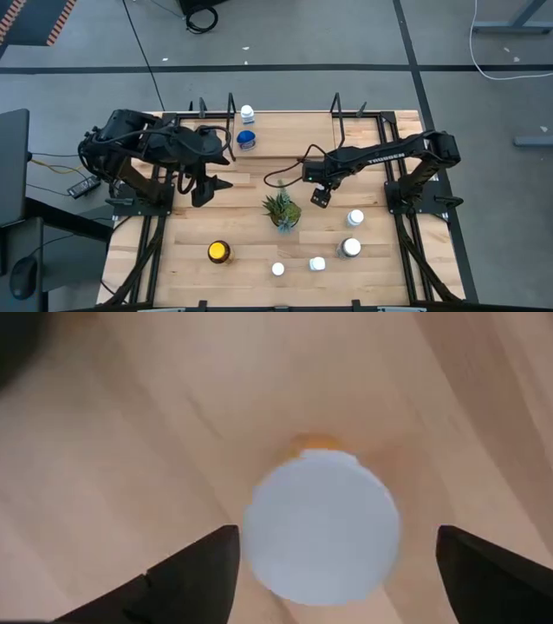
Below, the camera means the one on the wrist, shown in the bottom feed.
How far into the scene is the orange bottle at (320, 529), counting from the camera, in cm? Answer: Approx. 10.7 centimetres
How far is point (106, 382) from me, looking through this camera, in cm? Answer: Approx. 17.0 centimetres
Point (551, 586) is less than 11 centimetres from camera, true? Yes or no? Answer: Yes
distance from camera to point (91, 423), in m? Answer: Approx. 0.175 metres
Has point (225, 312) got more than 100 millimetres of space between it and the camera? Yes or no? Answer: Yes
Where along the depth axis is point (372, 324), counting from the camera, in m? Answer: Approx. 0.156 metres
